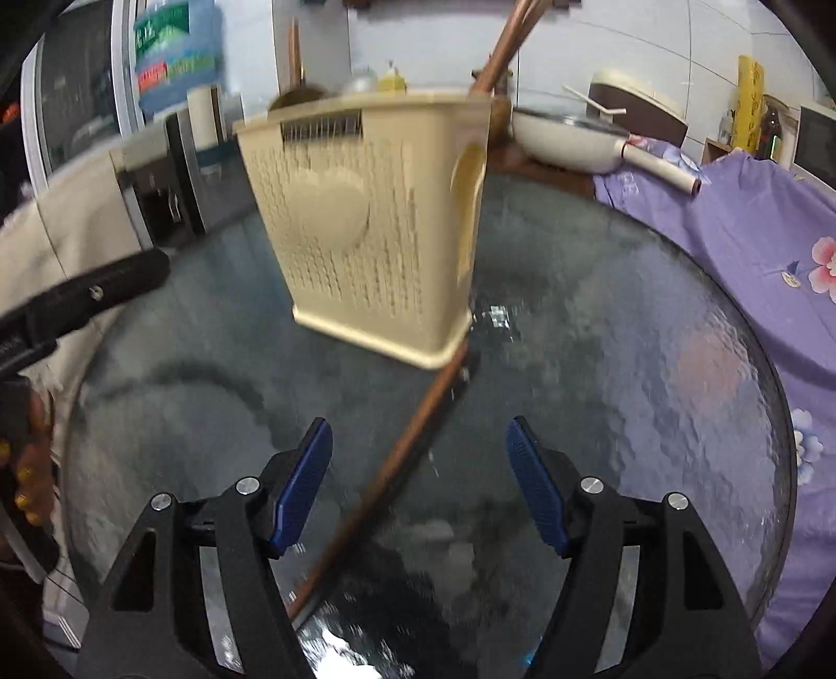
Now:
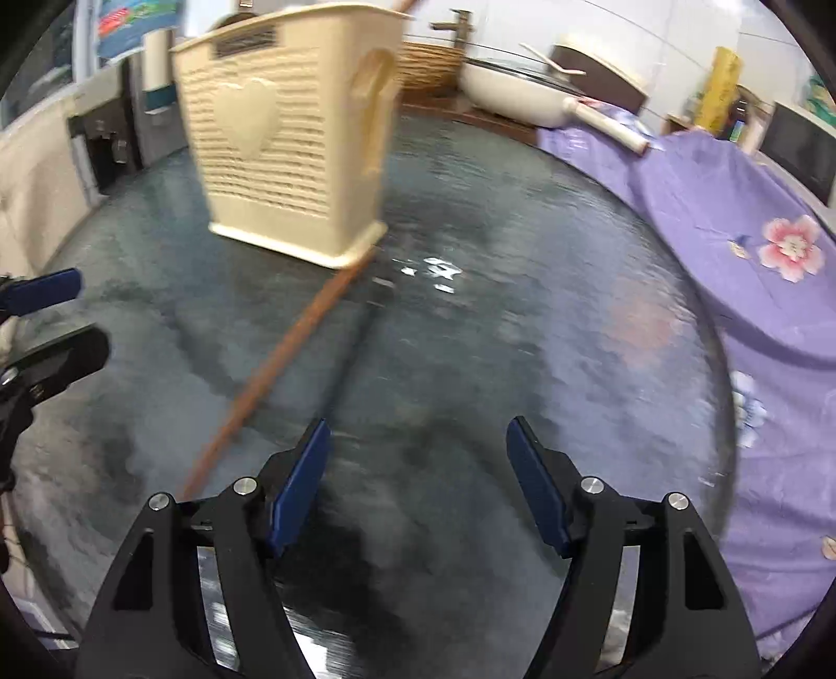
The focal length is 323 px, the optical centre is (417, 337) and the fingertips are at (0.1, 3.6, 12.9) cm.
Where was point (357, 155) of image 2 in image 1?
[452, 254]
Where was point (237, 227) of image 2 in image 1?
[321, 318]
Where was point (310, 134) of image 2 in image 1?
[402, 233]
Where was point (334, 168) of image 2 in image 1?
[430, 269]
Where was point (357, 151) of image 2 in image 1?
[452, 249]
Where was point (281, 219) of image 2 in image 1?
[370, 314]
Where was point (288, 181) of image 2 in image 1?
[378, 279]
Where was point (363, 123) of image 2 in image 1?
[459, 222]
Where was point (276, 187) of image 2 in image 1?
[364, 283]
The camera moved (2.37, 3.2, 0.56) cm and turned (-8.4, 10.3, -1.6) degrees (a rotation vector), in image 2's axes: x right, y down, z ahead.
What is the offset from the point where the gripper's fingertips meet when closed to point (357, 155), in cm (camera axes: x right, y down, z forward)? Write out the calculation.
In image 1: (452, 254)
Lens distortion: too large to triangulate
Estimated depth ≈ 15.3 cm
Right of the camera ≈ -3.3 cm
Down from the camera ≈ -9.9 cm
Offset = (right, down, depth) - fingertips = (-3.3, -9.9, 15.3) - (0.1, 3.6, 12.9) = (-3.4, -13.5, 2.4) cm
Is that point where the fingertips would close? no
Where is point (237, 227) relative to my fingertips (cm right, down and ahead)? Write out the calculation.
In image 1: (321, 318)
Lens distortion: too large to triangulate
Estimated depth ≈ 20.8 cm
Right of the camera ≈ -13.7 cm
Down from the camera ≈ -8.4 cm
Offset = (right, down, depth) - fingertips = (-13.7, -8.4, 20.8) - (0.1, 3.6, 12.9) = (-13.8, -12.0, 7.9) cm
Is that point where the fingertips would close? no
